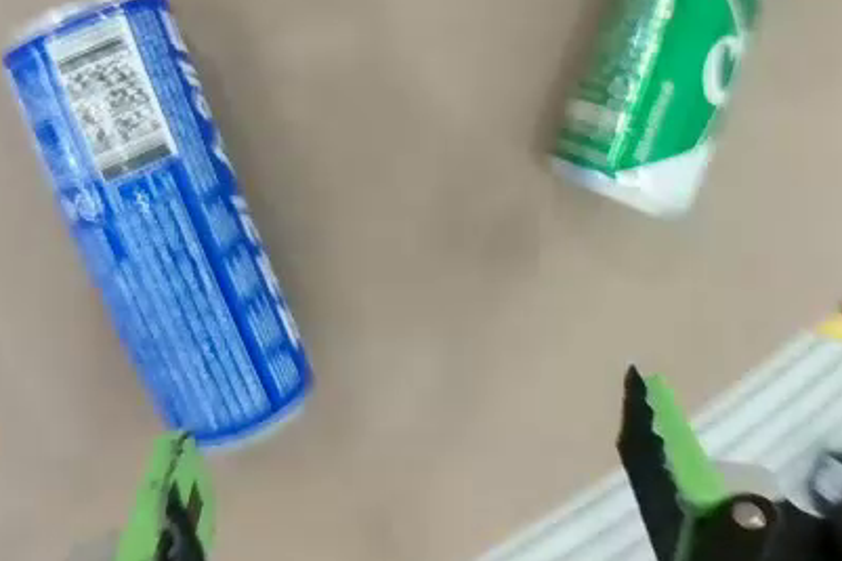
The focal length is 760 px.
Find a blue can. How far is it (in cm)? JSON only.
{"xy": [108, 85], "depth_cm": 19.0}
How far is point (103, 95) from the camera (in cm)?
19.0
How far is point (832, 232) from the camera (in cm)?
31.1
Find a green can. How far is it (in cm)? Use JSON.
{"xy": [645, 106], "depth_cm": 22.4}
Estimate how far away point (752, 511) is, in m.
0.094
